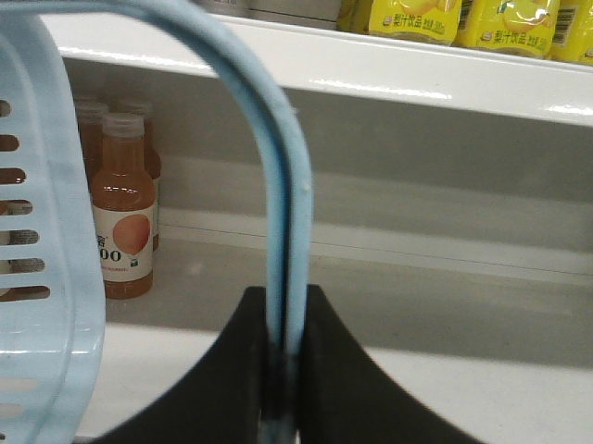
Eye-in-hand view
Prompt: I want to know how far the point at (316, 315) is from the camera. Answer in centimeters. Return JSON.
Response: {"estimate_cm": 9.4}

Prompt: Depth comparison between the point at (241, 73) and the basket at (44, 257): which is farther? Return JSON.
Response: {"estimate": "basket at (44, 257)"}

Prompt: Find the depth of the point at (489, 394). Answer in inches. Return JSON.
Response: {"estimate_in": 16.5}

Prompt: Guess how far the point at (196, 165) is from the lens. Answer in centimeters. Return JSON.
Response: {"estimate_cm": 57.9}

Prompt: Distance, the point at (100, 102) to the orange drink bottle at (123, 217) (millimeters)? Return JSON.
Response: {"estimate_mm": 164}

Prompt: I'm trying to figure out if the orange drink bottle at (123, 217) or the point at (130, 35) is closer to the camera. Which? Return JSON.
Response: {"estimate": "point at (130, 35)"}

